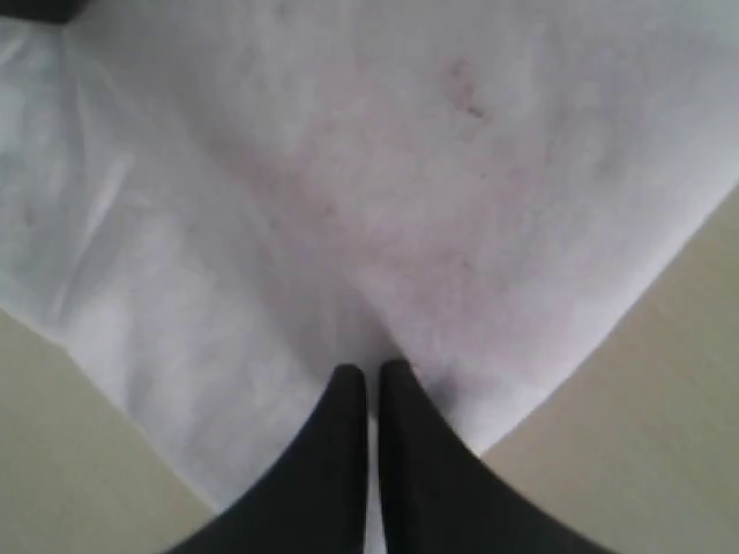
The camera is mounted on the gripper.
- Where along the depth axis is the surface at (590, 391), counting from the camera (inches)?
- 5.5 inches
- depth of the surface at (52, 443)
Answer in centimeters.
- 22.7 centimeters
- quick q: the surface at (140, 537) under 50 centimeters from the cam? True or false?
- true
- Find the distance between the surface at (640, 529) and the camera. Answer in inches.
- 5.6 inches
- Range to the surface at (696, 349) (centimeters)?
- 12.9 centimeters
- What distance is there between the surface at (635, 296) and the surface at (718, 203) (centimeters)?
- 2.6 centimeters
